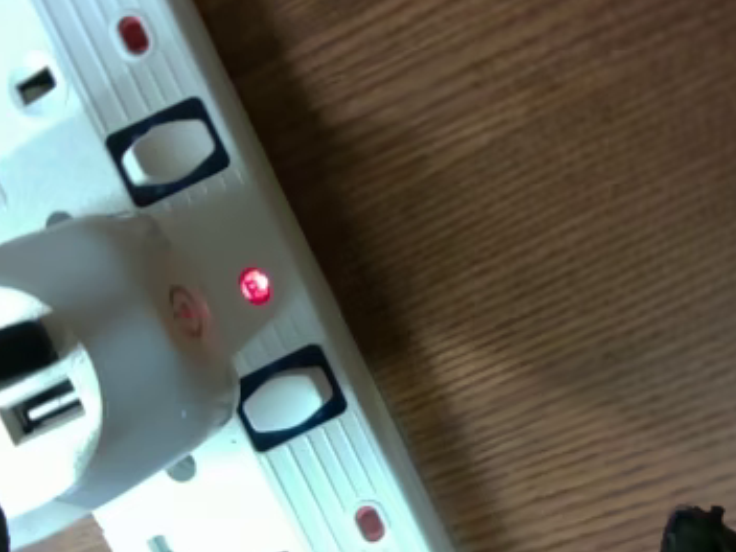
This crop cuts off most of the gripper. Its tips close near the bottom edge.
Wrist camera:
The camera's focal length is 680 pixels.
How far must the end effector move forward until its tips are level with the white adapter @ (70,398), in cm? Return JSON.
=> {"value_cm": 1.6}
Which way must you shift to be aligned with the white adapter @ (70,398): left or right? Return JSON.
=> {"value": "left"}
